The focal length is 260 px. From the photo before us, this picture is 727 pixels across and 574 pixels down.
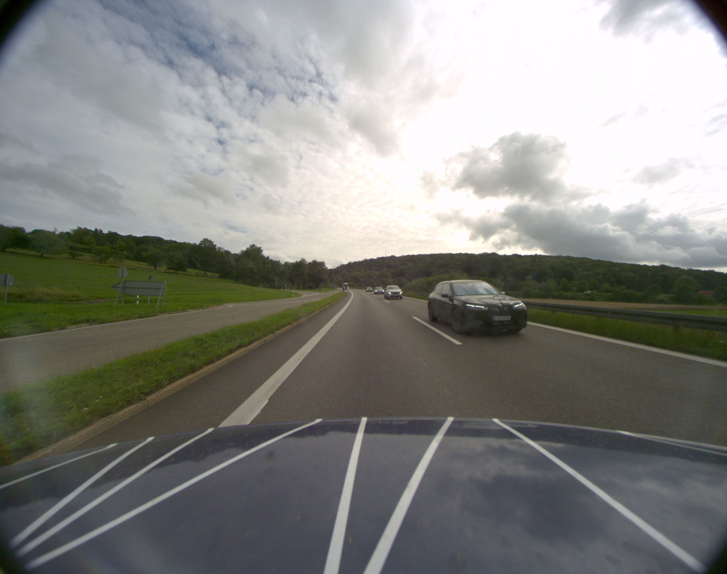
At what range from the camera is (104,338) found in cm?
886

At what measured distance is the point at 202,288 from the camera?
45916 mm

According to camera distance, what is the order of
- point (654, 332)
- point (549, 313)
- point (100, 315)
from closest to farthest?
point (654, 332), point (549, 313), point (100, 315)

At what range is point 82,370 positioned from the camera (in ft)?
17.9

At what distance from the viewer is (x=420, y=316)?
44.1ft

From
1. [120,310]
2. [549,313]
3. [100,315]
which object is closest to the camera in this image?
[549,313]

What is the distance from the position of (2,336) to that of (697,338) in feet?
64.0

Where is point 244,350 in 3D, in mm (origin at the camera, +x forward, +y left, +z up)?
(6361, 2989, -1500)

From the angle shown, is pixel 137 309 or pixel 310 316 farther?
pixel 137 309

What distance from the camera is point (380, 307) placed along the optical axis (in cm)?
1959

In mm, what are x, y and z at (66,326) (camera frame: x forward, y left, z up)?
(10243, 11993, -1491)

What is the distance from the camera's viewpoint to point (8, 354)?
6.84 m

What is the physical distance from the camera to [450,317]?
9.89m

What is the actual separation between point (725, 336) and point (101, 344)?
50.8 feet

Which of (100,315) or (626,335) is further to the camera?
(100,315)

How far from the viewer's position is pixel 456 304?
9767mm

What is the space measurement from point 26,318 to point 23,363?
345 inches

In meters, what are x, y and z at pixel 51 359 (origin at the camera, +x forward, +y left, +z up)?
(6.28, 7.71, -1.71)

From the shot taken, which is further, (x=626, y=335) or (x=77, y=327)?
(x=77, y=327)

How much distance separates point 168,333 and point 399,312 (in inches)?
452

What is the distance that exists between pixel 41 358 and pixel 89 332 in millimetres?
4687

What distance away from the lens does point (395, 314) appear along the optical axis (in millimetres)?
14546

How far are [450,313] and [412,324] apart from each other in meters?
1.70
